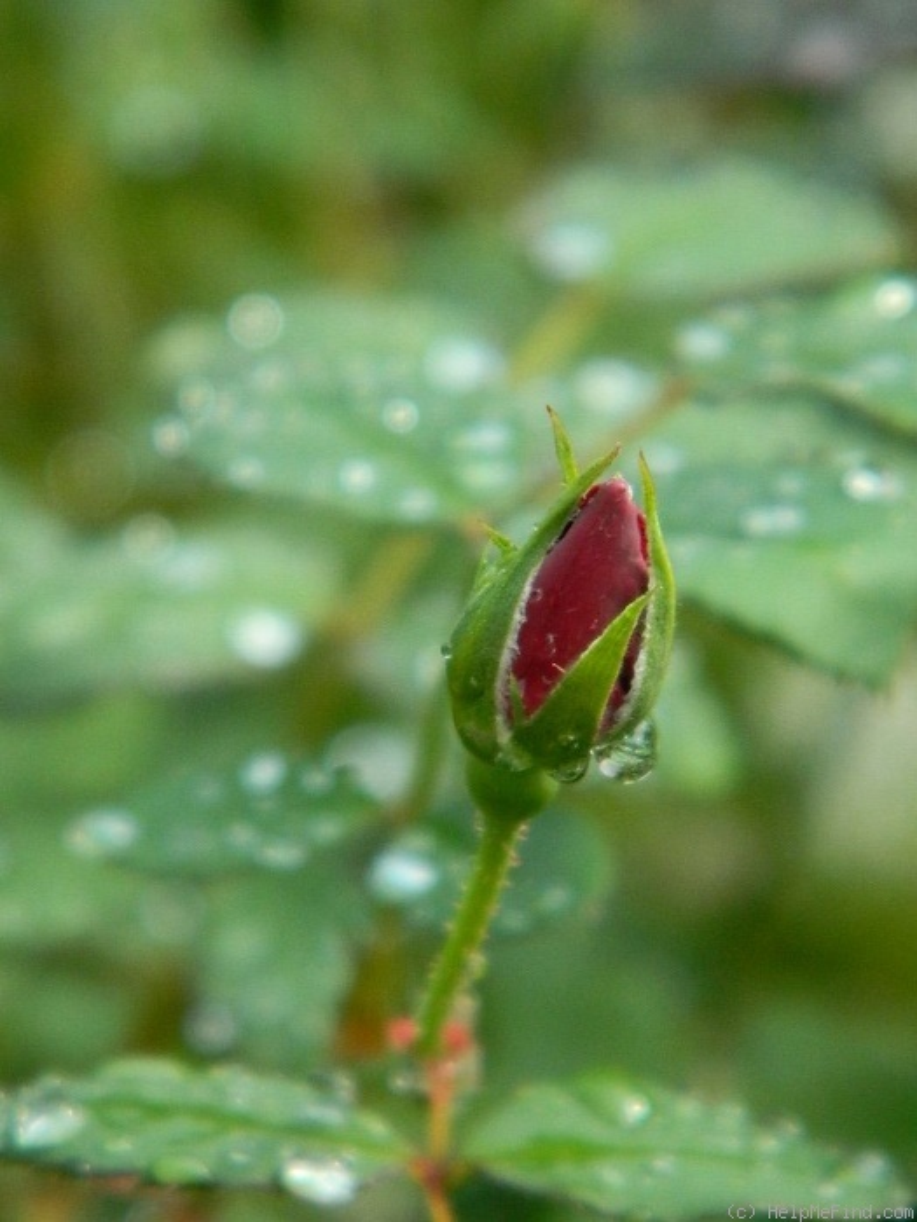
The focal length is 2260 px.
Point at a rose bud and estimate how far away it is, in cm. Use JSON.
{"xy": [566, 632], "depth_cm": 12.7}
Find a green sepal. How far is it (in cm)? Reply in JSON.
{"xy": [498, 625], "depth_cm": 12.7}
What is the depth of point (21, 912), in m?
0.182
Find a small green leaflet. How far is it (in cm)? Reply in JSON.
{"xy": [372, 407], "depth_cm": 18.4}
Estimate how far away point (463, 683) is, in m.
0.129
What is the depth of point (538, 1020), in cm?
21.8
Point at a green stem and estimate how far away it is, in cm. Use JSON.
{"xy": [481, 889], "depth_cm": 14.0}
